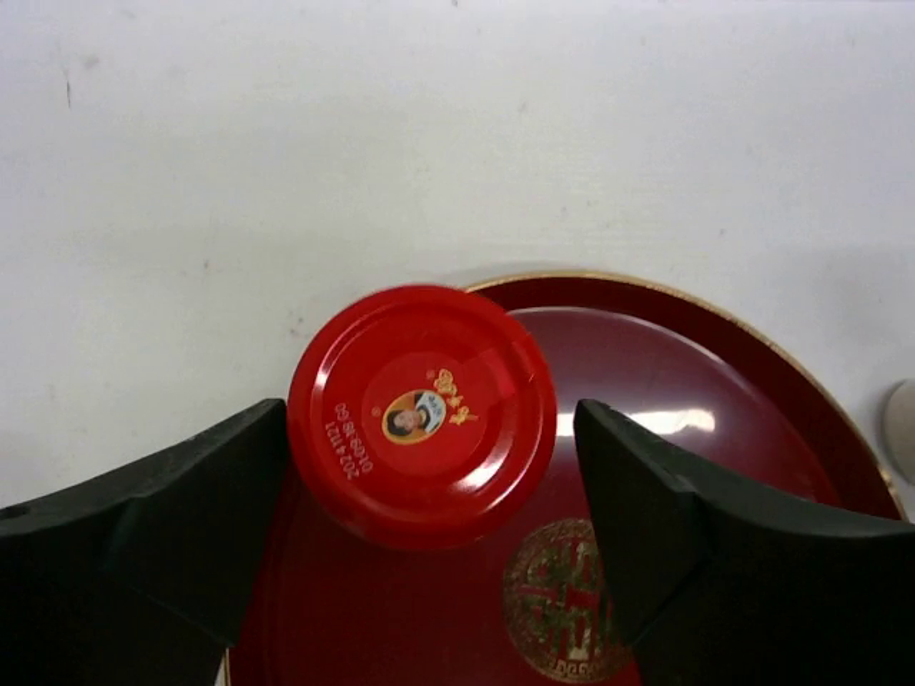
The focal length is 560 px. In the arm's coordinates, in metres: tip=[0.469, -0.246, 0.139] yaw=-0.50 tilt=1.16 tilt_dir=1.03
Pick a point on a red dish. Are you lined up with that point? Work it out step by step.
Red dish: at (496, 610)
Where the gripper would land if it went straight down: (429, 412)
Gap right in the image ≈ 0.037 m
Gap up in the image ≈ -0.069 m
Image right, in the arm's axes = (cos(yaw), sin(yaw)) = (cos(-0.50), sin(-0.50)) = (0.878, -0.479)
Image up, in the arm's axes = (-sin(yaw), cos(yaw)) = (0.479, 0.878)
Move = gap right * image right + gap up * image up = 0.037 * (0.878, -0.479) + (-0.069) * (0.479, 0.878) = (-0.001, -0.078) m
New position = tip + move = (0.469, -0.246) + (-0.001, -0.078) = (0.468, -0.324) m
Distance to move = sqrt((-0.001)^2 + (-0.078)^2) = 0.078 m
Lined up (within 0.02 m)? 0.078 >= 0.02, so no
